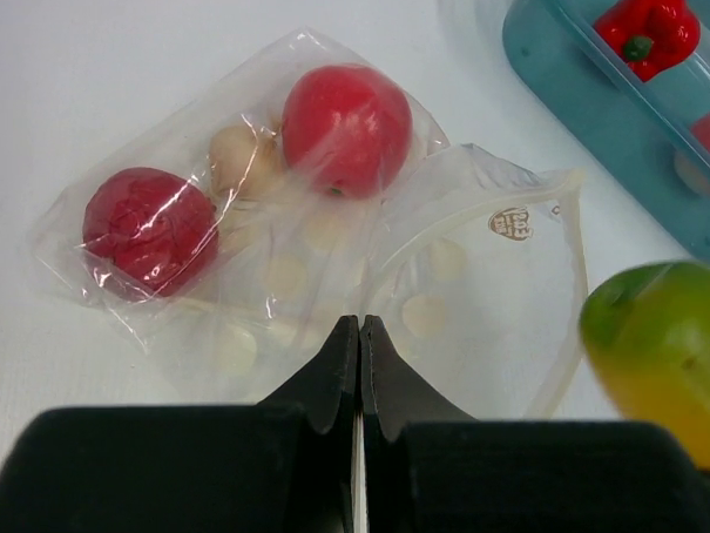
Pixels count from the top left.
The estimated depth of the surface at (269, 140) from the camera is 0.290 meters.
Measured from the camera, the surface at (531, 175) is 0.364 meters away.
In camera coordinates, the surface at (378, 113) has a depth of 0.258 meters.
